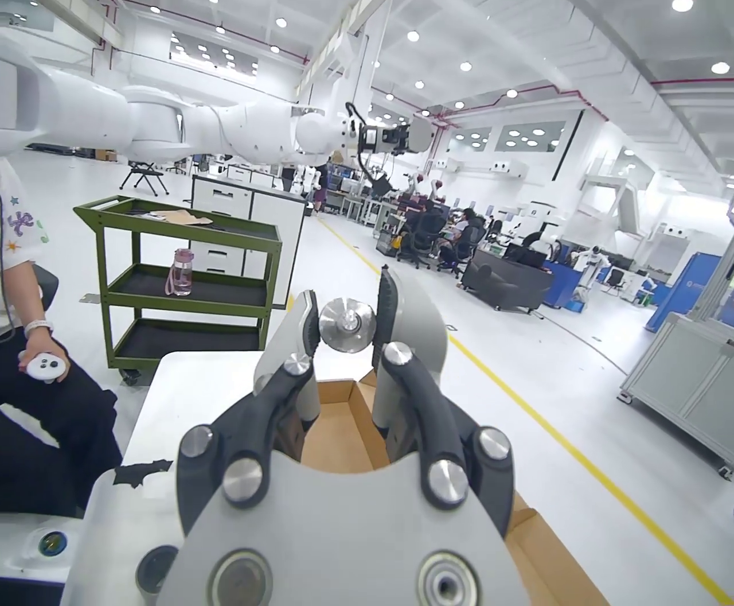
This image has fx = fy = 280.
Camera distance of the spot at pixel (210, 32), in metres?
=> 5.86 metres.
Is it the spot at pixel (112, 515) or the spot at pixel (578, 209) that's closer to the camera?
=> The spot at pixel (112, 515).
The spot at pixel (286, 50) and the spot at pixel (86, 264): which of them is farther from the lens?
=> The spot at pixel (286, 50).
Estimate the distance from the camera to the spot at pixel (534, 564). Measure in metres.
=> 0.39 metres.
